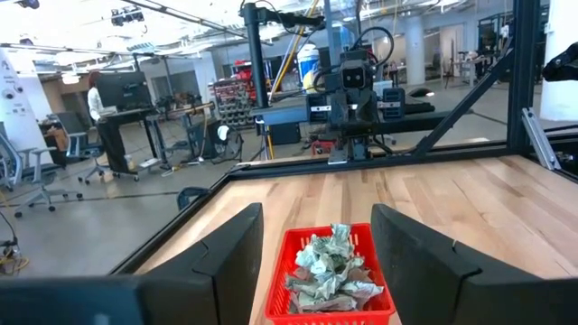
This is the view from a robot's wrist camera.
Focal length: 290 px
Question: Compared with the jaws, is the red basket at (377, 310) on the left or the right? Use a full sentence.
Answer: With the gripper as reference, the red basket sits to the right.

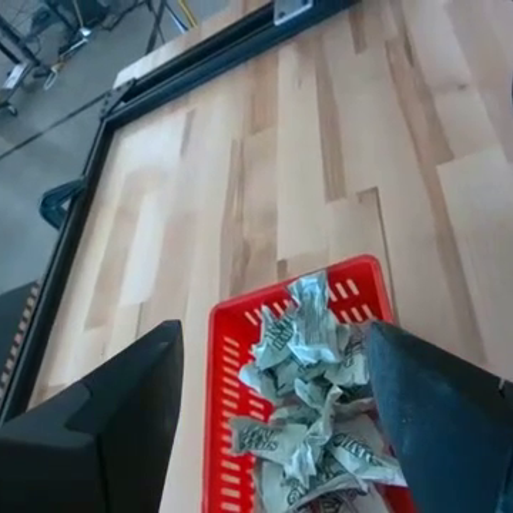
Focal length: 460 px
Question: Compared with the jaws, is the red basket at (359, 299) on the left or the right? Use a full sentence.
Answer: With the gripper as reference, the red basket sits to the right.

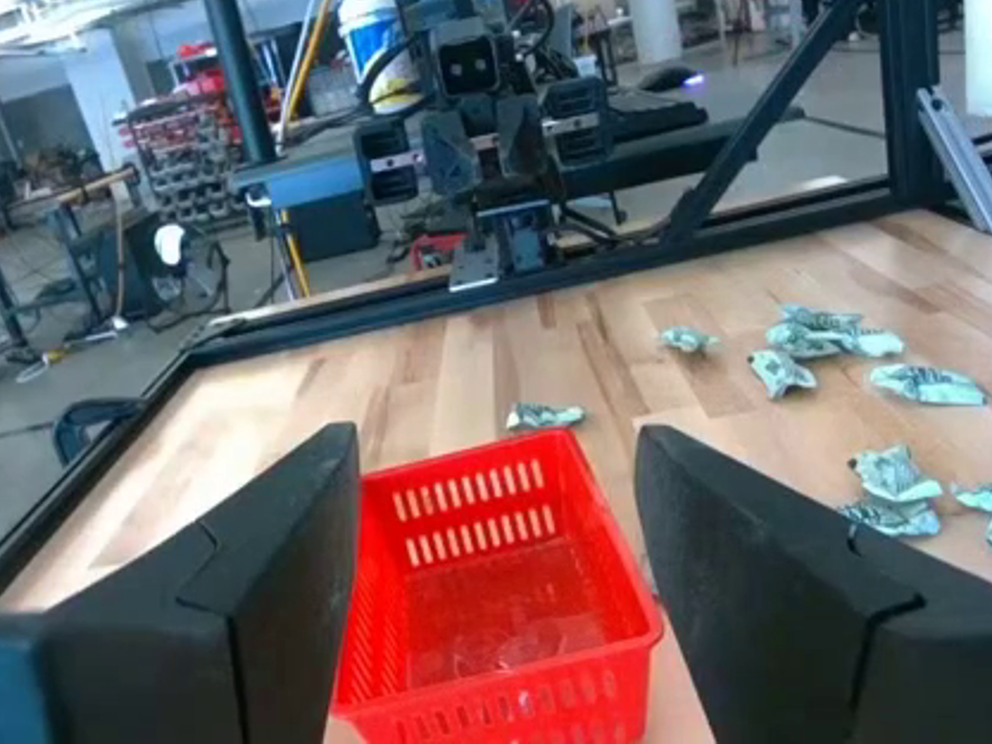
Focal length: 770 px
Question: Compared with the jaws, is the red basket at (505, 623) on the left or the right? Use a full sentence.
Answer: With the gripper as reference, the red basket sits to the right.

